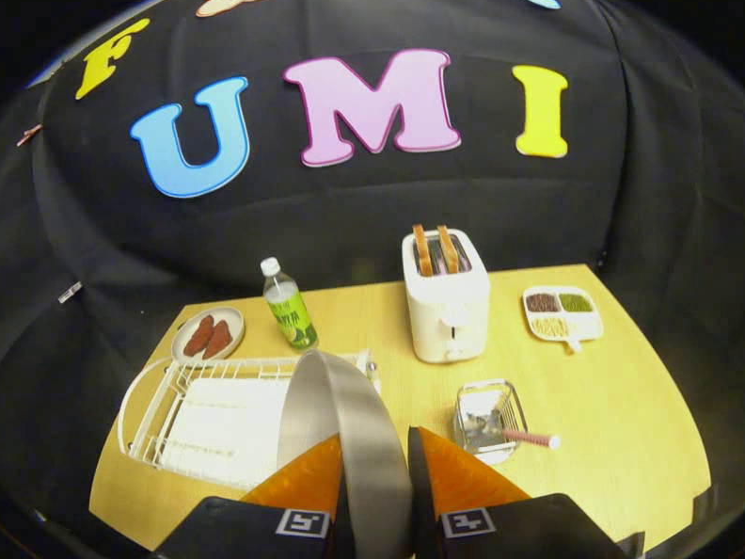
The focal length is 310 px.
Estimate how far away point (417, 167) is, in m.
0.612
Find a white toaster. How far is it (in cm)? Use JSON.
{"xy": [446, 300], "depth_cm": 39.8}
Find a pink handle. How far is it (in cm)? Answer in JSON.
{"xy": [531, 439], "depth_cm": 26.6}
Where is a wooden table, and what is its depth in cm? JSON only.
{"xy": [617, 399], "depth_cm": 35.8}
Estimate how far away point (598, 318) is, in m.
0.490
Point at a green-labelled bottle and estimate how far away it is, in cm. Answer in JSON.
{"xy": [289, 305], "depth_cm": 47.5}
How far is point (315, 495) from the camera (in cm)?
8.4
